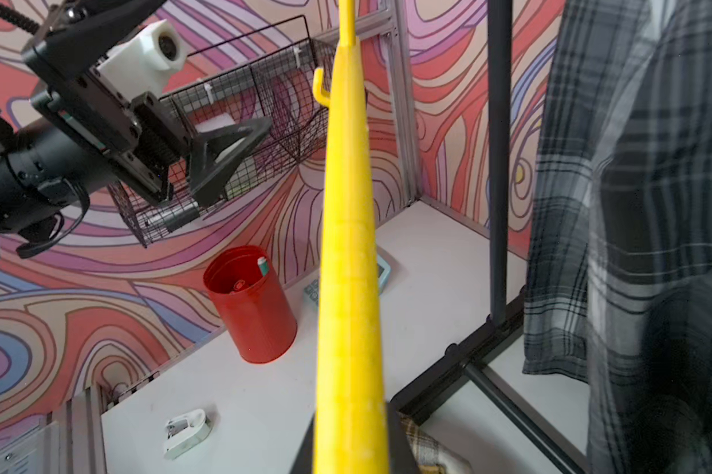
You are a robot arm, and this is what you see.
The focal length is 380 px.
### Before I pick it up, is the red cup wider than 0.06 m?
Yes

### Determine the length of the red cup. A rough figure will do.
0.18 m

### What's the z-distance of the red cup from the camera? A rough figure will do.
0.58 m

